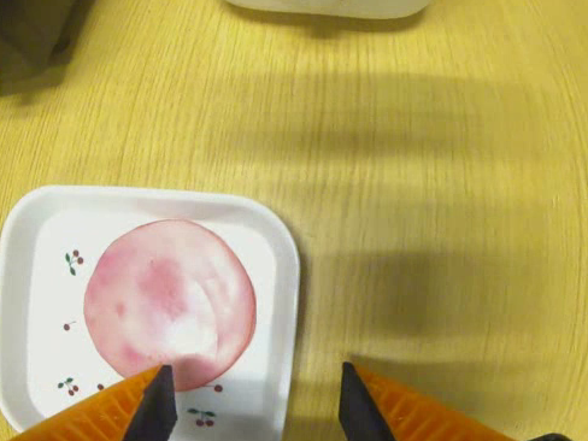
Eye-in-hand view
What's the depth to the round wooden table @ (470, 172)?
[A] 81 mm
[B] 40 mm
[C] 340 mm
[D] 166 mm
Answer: [D]
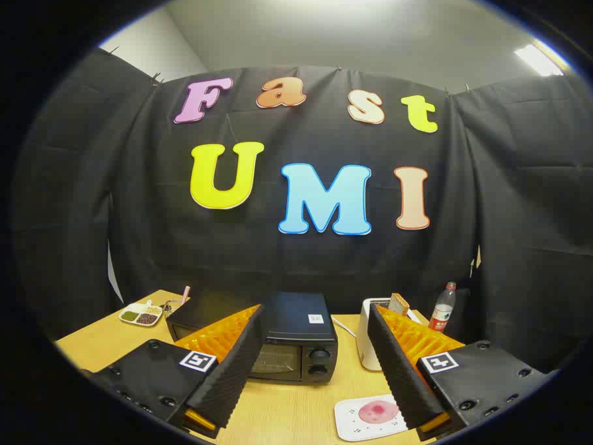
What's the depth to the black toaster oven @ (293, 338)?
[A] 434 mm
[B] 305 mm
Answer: [B]
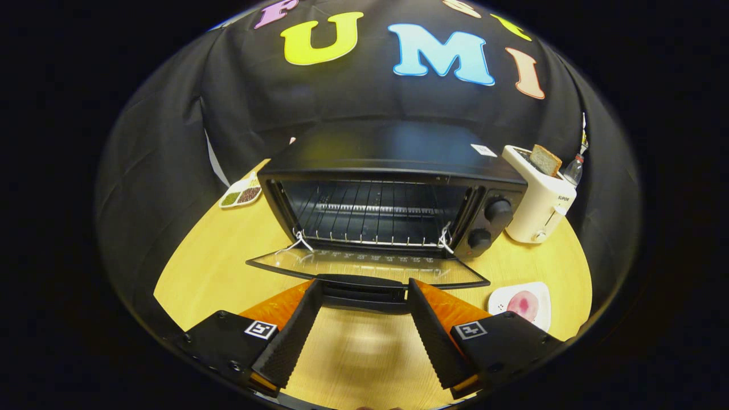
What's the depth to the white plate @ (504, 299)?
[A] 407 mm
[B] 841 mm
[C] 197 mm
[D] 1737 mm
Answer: [C]
